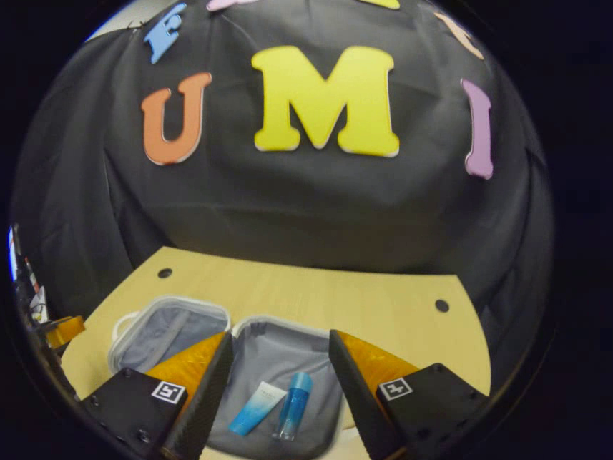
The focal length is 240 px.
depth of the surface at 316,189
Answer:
about 23.4 inches
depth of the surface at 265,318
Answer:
about 15.2 inches
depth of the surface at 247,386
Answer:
about 11.3 inches
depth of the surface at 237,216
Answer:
about 25.6 inches
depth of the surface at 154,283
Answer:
about 20.6 inches
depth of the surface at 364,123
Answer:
about 20.3 inches
